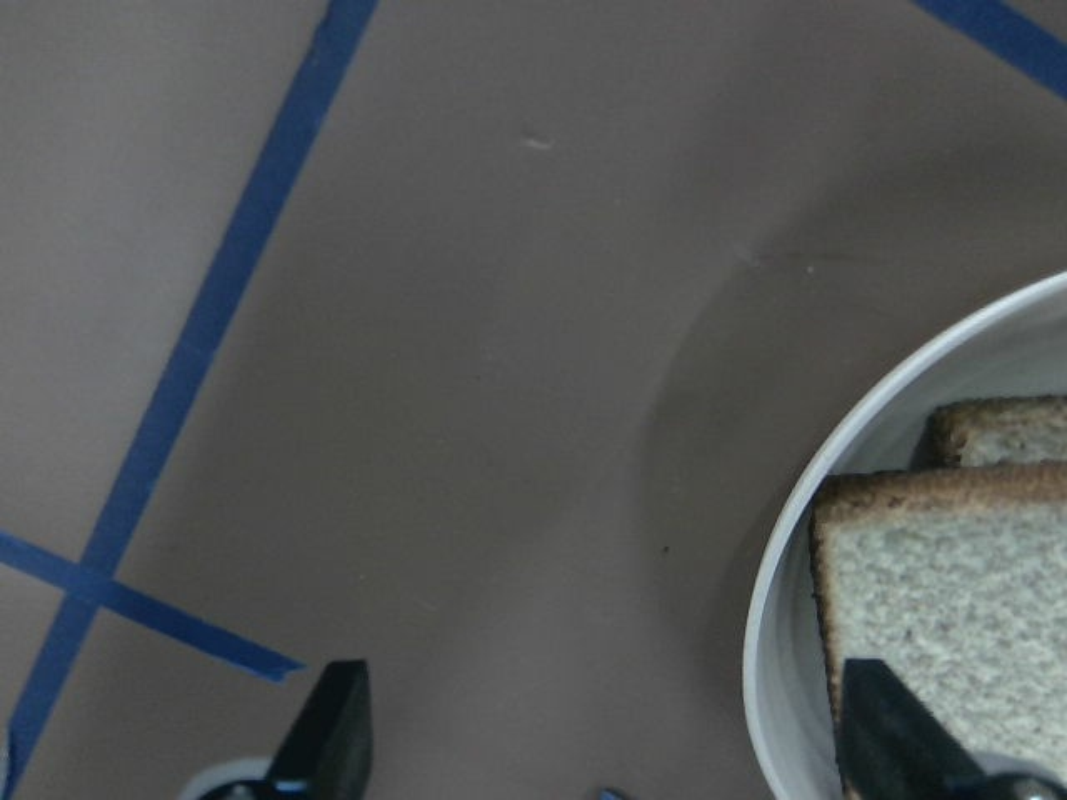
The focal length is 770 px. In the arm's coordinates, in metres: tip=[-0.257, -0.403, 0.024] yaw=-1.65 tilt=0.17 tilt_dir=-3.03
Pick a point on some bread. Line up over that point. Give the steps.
Bread: pixel (959, 609)
Spot straight below the gripper: (580, 574)
Offset right in the picture ≈ 0.086 m
Offset up in the picture ≈ 0.003 m
Picture right, in the arm's axes = (cos(yaw), sin(yaw)) = (cos(-1.65), sin(-1.65)) = (-0.079, -0.997)
Picture up, in the arm's axes = (-sin(yaw), cos(yaw)) = (0.997, -0.079)
Move = offset right × picture right + offset up × picture up = 0.086 × (-0.079, -0.997) + 0.003 × (0.997, -0.079) = (-0.004, -0.086) m
Target = tip + move = (-0.257, -0.403) + (-0.004, -0.086) = (-0.261, -0.489) m
Distance to move = √((-0.004)² + (-0.086)²) = 0.086 m
Lined up already (within 0.02 m)? 0.086 ≥ 0.02, so no
